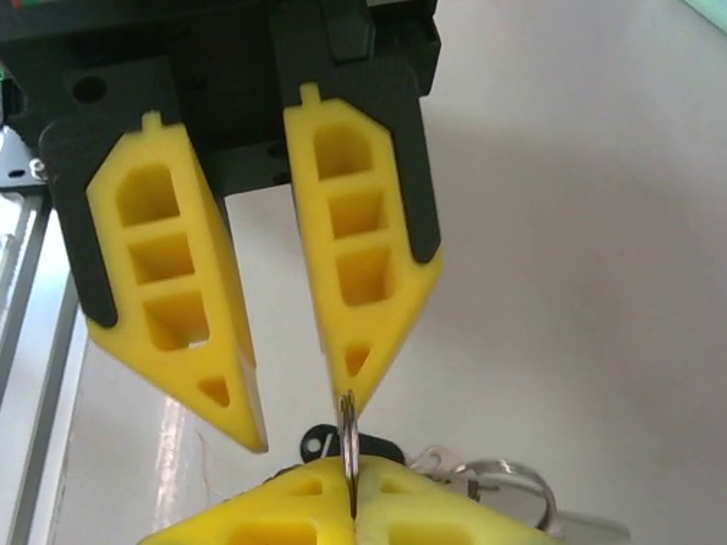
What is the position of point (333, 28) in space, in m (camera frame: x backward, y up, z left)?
(-0.111, 0.047, 0.006)

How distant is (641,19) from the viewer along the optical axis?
15.15 inches

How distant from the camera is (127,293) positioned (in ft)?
0.33

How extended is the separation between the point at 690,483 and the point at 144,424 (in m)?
0.25

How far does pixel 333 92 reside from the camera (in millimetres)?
108

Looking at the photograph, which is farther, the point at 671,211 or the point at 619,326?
the point at 671,211

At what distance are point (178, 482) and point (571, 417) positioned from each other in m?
0.18

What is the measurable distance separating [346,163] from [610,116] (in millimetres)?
284

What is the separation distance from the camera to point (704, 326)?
0.28 meters

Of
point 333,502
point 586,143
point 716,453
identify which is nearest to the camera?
point 333,502

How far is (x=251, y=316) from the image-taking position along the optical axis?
0.29m

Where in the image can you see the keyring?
[349,446]

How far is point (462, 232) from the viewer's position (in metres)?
0.31

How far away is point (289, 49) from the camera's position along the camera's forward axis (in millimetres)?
109

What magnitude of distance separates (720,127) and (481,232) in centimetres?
16.0

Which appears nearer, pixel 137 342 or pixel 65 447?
pixel 137 342

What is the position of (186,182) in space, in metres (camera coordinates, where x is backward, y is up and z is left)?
(-0.104, 0.017, 0.033)

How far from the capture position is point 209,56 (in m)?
0.12
